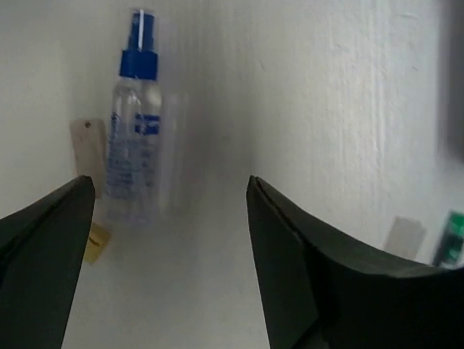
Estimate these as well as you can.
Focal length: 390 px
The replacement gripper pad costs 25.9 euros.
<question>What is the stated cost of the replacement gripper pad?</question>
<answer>The replacement gripper pad costs 25.9 euros.</answer>
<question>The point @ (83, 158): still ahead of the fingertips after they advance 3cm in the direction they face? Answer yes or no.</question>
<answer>Yes</answer>
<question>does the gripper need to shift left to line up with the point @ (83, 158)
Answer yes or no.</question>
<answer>Yes</answer>
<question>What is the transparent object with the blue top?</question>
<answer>A small plastic bottle</answer>
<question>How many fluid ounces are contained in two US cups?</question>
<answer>Two US cups contain 16 US fluid ounces.</answer>
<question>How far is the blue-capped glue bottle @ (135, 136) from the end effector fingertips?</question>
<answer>9cm</answer>
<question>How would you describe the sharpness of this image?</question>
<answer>The image is rather soft and blurry, with little fine detail visible.</answer>
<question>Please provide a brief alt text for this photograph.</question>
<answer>A clear bottle and several small items lie on a pale surface beyond two dark gripper fingers.</answer>
